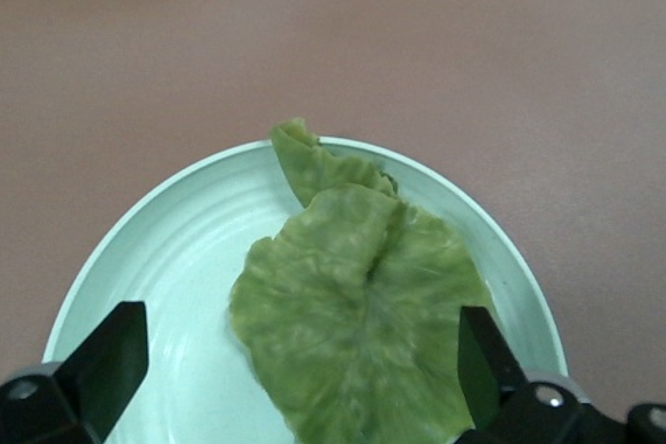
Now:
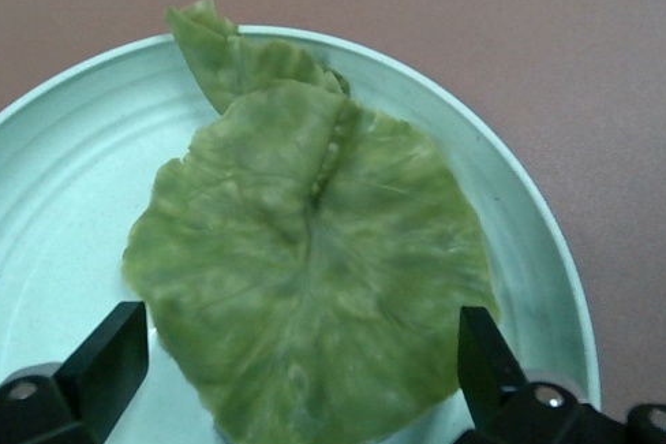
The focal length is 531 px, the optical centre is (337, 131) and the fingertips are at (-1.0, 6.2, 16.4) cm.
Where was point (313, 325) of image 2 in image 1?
[367, 370]
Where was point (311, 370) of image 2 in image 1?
[366, 404]
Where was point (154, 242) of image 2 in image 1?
[252, 301]
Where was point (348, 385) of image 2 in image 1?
[394, 417]
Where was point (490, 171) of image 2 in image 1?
[501, 262]
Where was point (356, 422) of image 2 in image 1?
out of view
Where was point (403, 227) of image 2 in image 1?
[434, 299]
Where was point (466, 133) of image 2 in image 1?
[484, 231]
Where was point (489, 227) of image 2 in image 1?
[497, 303]
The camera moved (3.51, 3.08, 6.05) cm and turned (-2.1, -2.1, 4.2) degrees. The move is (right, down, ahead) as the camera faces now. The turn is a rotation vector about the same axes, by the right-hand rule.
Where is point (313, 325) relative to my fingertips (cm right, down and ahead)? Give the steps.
Same point in image 1: (367, 370)
Lens distortion: small
With the camera's turn undone = (367, 370) rotated by (2.1, 2.1, -4.2) degrees = (402, 344)
Parallax in x = 402 - 313 = 89 px
Pixels from centre = 402 - 337 = 65 px
Depth = (focal length × move right - pixels from centre × move ahead) / parallax = (531 × 3.51 - 65 × 6.05) / 89 = (1863.81 - 393.25) / 89 = 1470.56 / 89 = 16.5 cm
Right of the camera = (x - centre x) × depth / focal length = (313 - 337) × 16.5 / 531 = -0.7 cm
Down from the camera = (y - centre y) × depth / focal length = (325 - 131) × 16.5 / 531 = 6.0 cm
Offset = (right, down, depth) - fingertips = (-0.7, 6.0, 16.5) - (-1.0, 6.2, 16.4) = (0.3, -0.2, 0.1) cm
Between the fingers? yes
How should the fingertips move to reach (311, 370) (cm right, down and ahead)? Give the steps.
Same point in image 1: (366, 404)
Lens distortion: small
With the camera's turn undone = (366, 404) rotated by (2.1, 2.1, -4.2) degrees = (404, 377)
Parallax in x = 404 - 311 = 93 px
Pixels from centre = 404 - 337 = 67 px
Depth = (focal length × move right - pixels from centre × move ahead) / parallax = (531 × 3.51 - 67 × 6.05) / 93 = (1863.81 - 405.35) / 93 = 1458.46 / 93 = 15.7 cm
Right of the camera = (x - centre x) × depth / focal length = (311 - 337) × 15.7 / 531 = -0.8 cm
Down from the camera = (y - centre y) × depth / focal length = (370 - 131) × 15.7 / 531 = 7.1 cm
Offset = (right, down, depth) - fingertips = (-0.8, 7.1, 15.7) - (-1.0, 6.2, 16.4) = (0.2, 0.9, -0.7) cm
Between the fingers? yes
